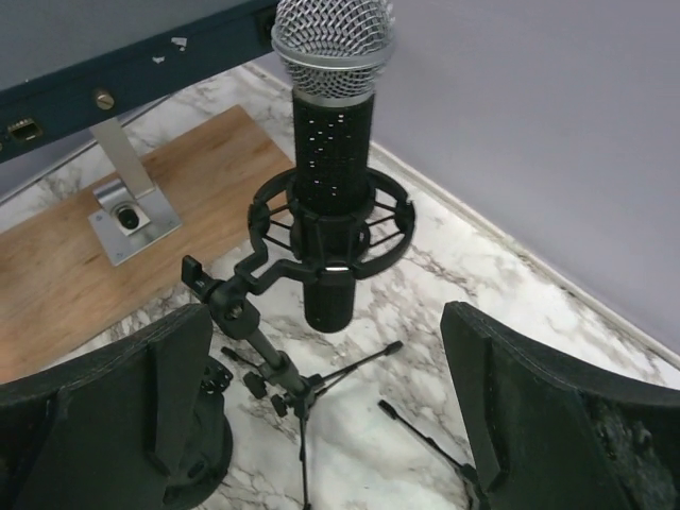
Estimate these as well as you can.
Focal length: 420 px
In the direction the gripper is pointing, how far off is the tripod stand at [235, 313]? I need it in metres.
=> 0.029
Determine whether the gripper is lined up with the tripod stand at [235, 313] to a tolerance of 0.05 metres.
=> No.
